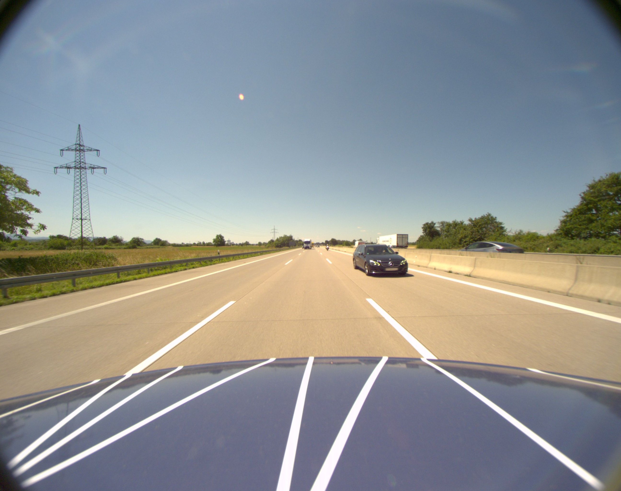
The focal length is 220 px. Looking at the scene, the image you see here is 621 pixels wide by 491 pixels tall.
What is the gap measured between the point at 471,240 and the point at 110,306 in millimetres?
56073

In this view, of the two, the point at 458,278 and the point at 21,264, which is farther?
the point at 21,264

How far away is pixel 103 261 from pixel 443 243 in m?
59.3

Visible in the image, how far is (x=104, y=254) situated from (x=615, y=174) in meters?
56.9

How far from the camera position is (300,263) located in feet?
63.6

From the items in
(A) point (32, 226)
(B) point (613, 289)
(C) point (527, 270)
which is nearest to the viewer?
(B) point (613, 289)

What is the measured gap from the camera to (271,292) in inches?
306

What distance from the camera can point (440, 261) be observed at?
460 inches

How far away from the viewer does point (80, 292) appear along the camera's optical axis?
28.2ft

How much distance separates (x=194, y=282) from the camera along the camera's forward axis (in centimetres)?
1068

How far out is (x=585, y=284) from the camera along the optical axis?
5445 millimetres

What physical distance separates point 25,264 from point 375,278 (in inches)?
865

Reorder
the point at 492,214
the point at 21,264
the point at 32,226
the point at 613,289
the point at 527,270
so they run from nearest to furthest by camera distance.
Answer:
the point at 613,289 → the point at 527,270 → the point at 21,264 → the point at 32,226 → the point at 492,214

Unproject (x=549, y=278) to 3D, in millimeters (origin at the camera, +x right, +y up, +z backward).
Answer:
(6862, -875, -6306)

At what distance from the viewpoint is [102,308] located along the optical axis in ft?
20.9

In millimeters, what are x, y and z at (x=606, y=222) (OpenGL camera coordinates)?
(34365, 2908, -25375)

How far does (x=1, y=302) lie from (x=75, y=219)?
244 ft

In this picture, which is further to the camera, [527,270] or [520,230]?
[520,230]

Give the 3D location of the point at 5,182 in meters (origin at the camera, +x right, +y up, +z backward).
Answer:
(-21.23, 4.51, -15.10)

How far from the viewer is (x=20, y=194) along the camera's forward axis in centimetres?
1508

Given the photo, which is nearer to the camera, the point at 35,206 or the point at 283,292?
the point at 283,292

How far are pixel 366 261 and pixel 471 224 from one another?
4826 centimetres

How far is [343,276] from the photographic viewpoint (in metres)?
10.9
